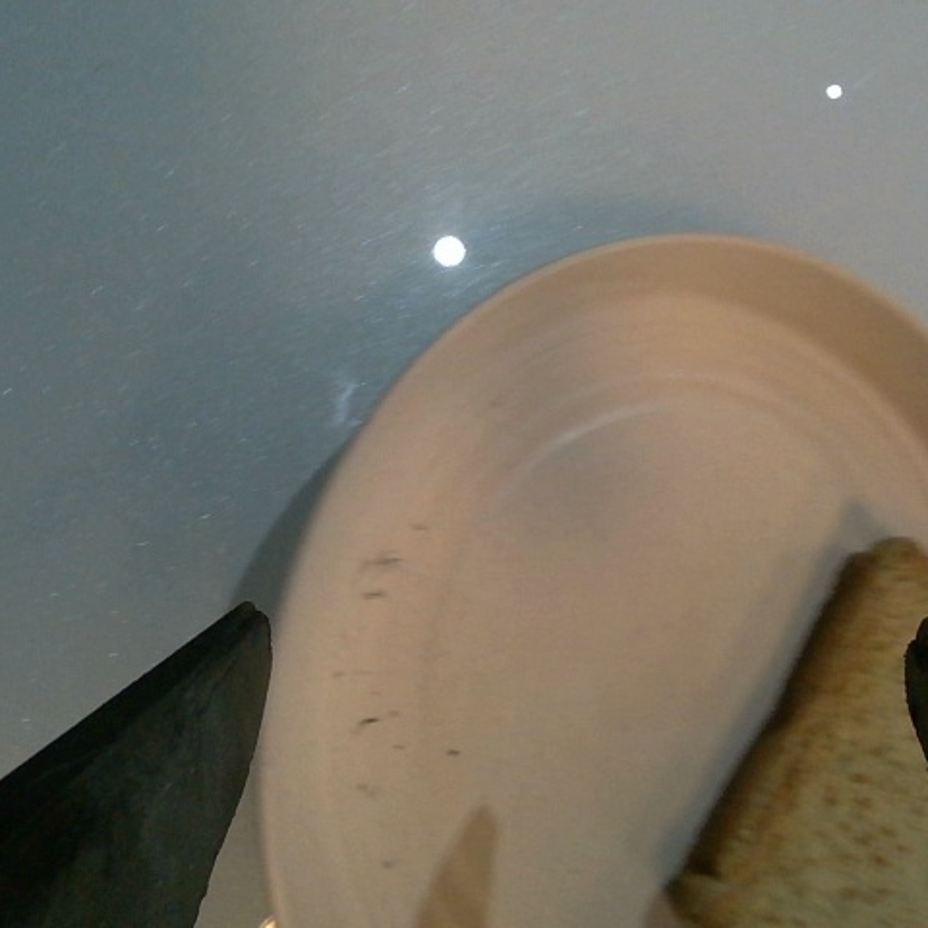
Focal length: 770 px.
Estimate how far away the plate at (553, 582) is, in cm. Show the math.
Actual span ≈ 12.9 cm
Edge pixels: (432, 346), (717, 795)
Span in pixels = √((717 - 432)² + (795 - 346)²) = 532 px
Depth = focal length × actual span / span in pixels = 770 × 12.9 / 532 = 18.7 cm
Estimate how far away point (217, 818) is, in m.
0.09
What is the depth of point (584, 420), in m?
0.19
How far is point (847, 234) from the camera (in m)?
0.25
